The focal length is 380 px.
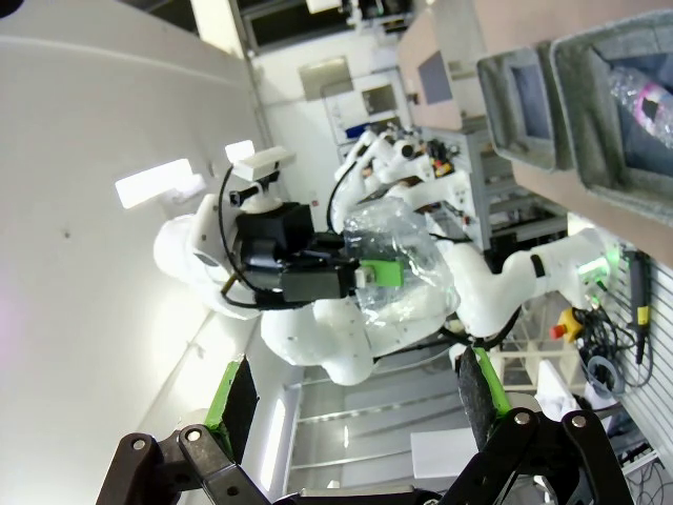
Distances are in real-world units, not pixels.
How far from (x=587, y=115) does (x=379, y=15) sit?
499.5 cm

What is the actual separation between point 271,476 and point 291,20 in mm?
6377

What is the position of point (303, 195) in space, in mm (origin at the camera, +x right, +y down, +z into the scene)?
(-520, -1106, 6278)

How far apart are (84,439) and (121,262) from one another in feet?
3.29

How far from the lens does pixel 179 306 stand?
2.43m

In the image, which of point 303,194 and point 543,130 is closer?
point 543,130

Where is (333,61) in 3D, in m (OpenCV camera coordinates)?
(-0.017, -3.310, 5.776)

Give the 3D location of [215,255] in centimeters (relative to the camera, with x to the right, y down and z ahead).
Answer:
(-12.1, -0.7, 37.8)

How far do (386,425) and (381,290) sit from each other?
368.8 cm

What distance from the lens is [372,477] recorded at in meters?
3.19

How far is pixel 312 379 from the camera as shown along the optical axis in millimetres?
4415

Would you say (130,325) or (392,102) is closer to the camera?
(130,325)

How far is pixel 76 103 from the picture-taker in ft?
5.60

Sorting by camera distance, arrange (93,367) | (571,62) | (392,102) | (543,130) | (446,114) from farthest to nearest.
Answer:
1. (392,102)
2. (446,114)
3. (93,367)
4. (543,130)
5. (571,62)

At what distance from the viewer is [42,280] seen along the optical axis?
133.1cm

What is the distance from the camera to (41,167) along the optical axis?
1410 millimetres

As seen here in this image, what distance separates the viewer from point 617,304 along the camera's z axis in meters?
0.71

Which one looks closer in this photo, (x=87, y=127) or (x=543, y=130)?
(x=543, y=130)

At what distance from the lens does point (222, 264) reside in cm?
38.5

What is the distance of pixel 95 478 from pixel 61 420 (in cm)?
30.8

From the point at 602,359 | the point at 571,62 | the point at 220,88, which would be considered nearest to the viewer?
the point at 571,62

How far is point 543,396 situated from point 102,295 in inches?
78.05

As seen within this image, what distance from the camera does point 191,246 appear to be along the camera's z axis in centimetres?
36.8
